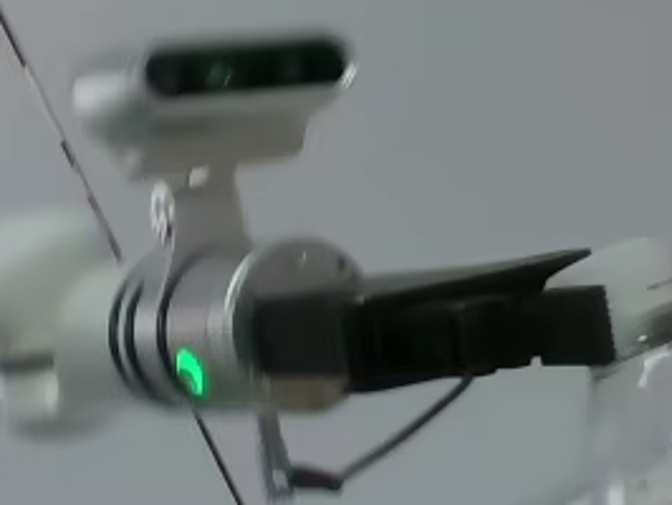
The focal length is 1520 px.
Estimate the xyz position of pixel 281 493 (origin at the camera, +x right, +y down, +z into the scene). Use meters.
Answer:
(-0.033, 0.147, 0.927)

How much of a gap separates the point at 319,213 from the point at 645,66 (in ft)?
0.792

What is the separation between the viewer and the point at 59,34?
90.3 cm

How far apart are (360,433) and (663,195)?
0.257 metres

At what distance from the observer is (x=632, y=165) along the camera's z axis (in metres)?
1.002

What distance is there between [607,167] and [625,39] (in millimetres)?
85

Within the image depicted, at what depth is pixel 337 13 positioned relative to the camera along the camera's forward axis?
37.39 inches

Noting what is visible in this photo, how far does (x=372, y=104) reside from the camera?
0.956 m

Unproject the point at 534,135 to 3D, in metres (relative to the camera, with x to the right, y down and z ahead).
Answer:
(0.128, -0.076, 0.984)

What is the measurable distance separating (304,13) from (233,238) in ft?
1.312

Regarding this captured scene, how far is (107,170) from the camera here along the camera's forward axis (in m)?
0.909

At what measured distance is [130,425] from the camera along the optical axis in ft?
2.990

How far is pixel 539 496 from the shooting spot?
0.977 metres

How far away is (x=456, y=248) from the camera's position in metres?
0.969

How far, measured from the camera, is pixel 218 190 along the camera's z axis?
57.8 centimetres

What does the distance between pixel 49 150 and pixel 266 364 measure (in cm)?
43.9

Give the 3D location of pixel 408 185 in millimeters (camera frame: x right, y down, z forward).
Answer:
(45, -42, 961)

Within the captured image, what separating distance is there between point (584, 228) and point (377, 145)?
0.490 ft
